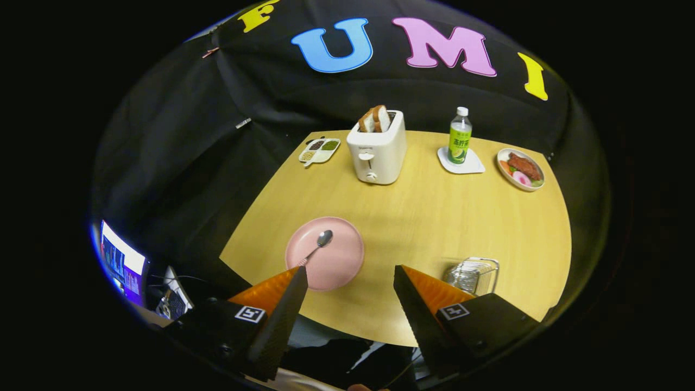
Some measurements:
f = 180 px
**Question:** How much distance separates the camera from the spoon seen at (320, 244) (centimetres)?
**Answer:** 41.9 cm

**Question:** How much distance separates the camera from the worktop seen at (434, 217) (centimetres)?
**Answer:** 39.8 cm

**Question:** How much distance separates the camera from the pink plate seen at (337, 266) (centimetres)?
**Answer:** 37.5 cm

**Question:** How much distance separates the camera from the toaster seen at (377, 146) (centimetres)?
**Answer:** 39.5 cm

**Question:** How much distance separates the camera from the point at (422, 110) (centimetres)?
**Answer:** 59.2 cm

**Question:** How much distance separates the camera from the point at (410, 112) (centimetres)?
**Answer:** 62.3 cm

